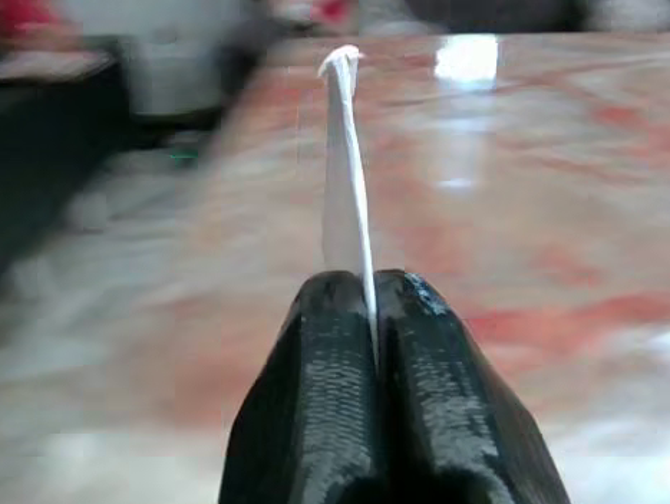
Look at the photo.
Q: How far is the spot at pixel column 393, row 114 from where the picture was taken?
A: 56.7 cm
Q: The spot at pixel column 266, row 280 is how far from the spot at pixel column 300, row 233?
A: 5.6 cm
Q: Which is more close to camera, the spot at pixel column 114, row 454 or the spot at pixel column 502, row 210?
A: The spot at pixel column 114, row 454
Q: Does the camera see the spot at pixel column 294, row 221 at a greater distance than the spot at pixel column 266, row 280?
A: Yep
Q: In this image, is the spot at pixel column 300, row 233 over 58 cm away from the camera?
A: Nope
